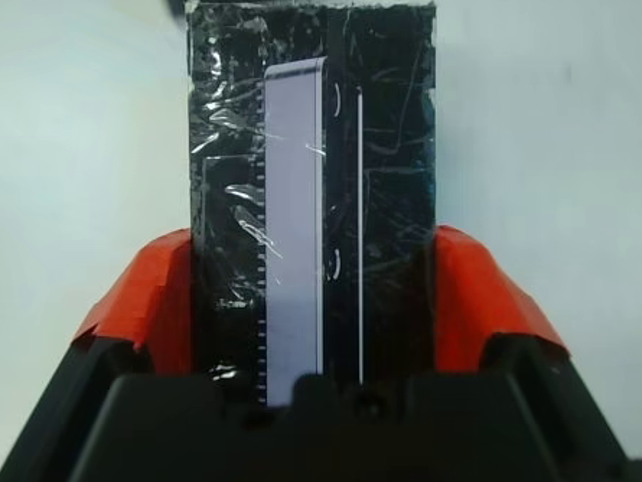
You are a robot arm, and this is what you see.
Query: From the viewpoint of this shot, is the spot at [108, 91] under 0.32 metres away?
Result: Yep.
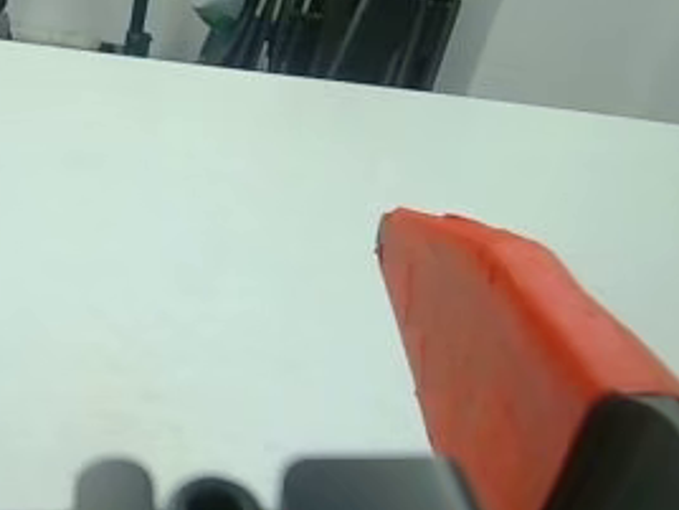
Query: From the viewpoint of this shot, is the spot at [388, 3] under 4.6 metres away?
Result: Yep.
